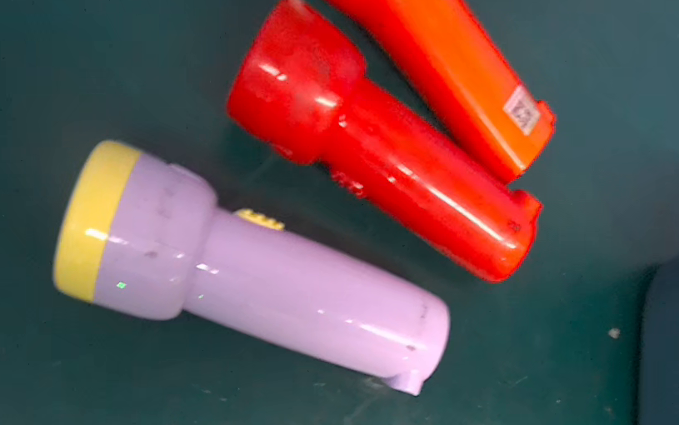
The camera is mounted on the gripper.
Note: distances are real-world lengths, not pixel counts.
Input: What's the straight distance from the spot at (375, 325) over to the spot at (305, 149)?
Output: About 63 millimetres.
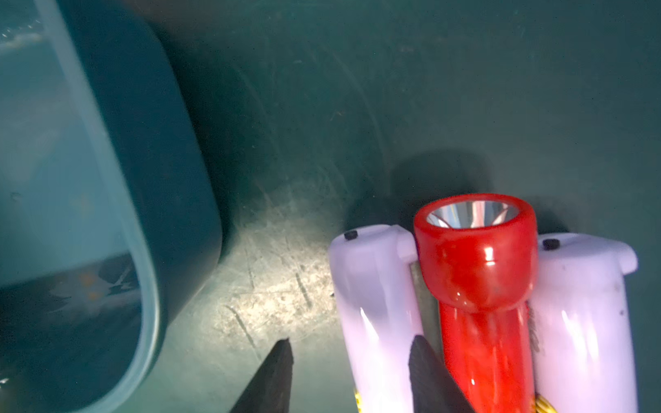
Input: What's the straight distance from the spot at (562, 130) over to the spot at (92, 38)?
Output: About 190 millimetres.
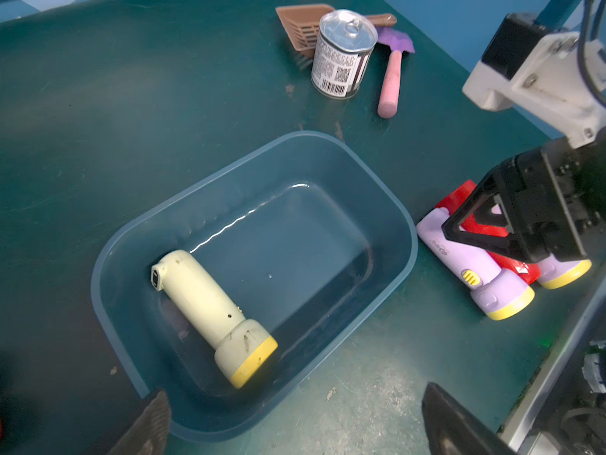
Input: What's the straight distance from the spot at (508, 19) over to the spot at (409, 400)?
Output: About 281 millimetres.
